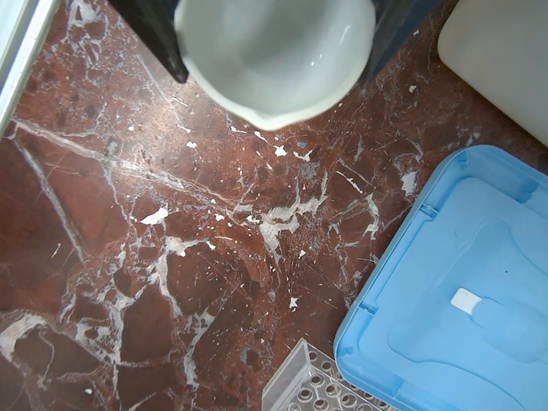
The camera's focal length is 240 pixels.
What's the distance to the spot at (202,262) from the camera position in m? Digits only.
0.241

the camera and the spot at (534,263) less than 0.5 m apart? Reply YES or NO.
YES

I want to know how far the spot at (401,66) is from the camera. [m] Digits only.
0.214

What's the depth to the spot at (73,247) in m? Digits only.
0.238

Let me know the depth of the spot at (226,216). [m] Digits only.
0.234

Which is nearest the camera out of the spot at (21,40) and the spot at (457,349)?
spot at (21,40)

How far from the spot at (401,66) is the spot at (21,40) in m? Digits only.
0.330

